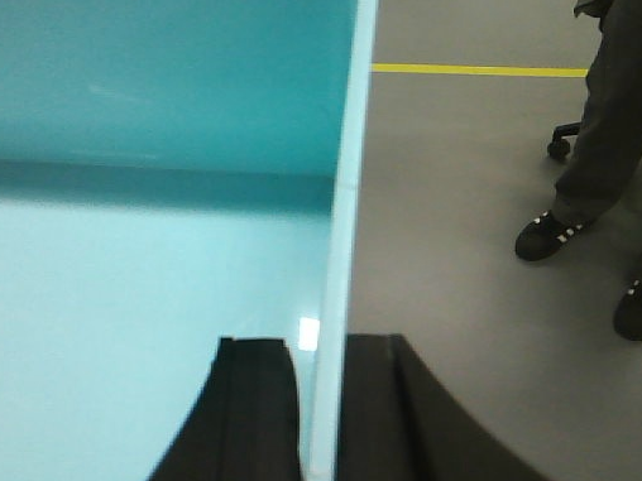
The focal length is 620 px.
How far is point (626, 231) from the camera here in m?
1.587

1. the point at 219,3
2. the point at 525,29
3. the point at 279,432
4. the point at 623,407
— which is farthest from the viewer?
the point at 525,29

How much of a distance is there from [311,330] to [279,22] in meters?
0.108

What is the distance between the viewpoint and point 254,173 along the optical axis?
260 millimetres

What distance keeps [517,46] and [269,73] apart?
222.0 cm

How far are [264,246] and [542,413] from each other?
3.861 ft

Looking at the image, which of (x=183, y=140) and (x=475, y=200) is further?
(x=475, y=200)

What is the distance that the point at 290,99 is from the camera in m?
0.230

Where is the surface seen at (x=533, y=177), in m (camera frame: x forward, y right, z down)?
(1.742, 0.588, -0.176)

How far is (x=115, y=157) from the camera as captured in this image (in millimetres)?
255

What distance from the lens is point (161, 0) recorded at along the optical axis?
19.7cm

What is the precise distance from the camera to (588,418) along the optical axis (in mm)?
1270

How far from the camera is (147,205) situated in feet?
0.821

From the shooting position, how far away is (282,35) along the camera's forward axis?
8.05 inches

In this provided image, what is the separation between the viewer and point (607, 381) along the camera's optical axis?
4.340 ft

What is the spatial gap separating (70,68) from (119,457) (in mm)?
140

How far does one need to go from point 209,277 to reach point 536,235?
140.0 cm

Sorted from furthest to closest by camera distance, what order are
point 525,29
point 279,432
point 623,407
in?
1. point 525,29
2. point 623,407
3. point 279,432

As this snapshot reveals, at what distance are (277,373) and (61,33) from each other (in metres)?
0.171

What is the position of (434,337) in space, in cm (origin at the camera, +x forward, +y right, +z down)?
(139.8, 24.9, 21.4)

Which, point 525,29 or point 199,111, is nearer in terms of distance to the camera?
point 199,111

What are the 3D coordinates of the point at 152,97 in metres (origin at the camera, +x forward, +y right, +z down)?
(0.238, -0.065, -0.055)
